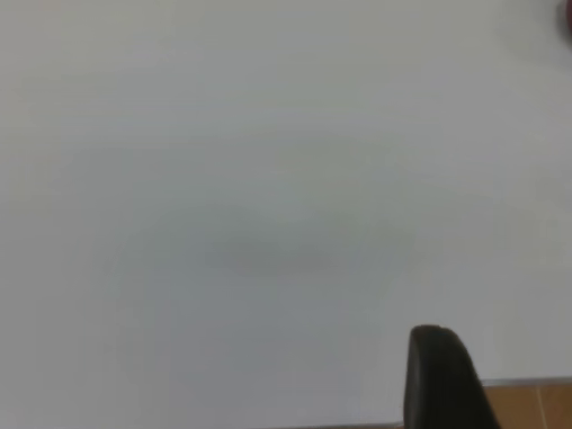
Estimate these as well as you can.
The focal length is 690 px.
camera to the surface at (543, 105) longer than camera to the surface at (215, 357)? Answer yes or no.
Yes
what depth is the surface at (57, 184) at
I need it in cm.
51.3
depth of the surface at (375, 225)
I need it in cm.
49.2
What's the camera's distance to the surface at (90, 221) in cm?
50.0
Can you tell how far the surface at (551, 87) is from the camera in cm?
54.0
